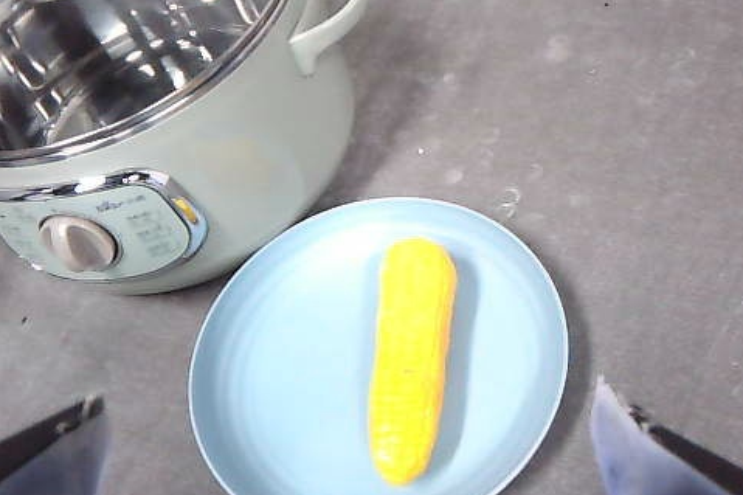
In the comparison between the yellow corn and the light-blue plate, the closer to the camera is the yellow corn.
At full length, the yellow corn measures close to 5 inches.
